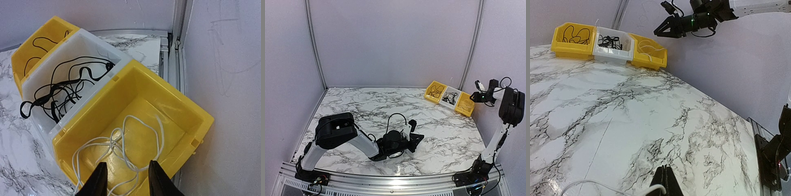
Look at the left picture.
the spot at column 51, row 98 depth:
23 cm
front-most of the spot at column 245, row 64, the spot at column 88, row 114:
The spot at column 245, row 64
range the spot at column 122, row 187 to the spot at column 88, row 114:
12 cm
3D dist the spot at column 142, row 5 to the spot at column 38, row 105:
28 cm
